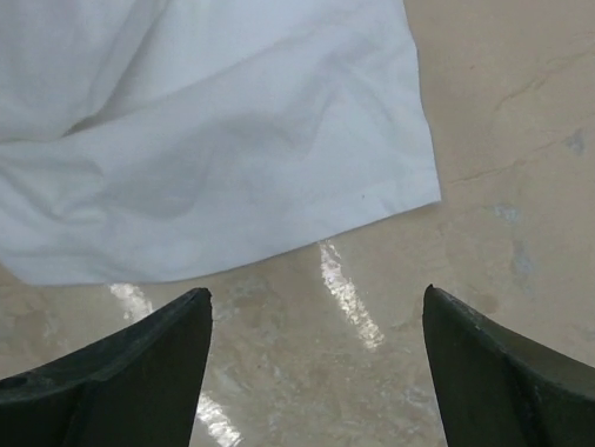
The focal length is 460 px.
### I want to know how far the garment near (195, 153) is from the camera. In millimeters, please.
Approximately 268 mm.

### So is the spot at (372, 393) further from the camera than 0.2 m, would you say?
Yes.

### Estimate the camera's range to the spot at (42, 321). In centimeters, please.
Approximately 28.0 cm.

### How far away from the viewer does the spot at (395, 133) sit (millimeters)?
Approximately 295 mm.

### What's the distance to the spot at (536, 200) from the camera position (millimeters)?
Approximately 306 mm.

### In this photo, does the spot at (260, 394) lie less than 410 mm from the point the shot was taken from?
Yes.

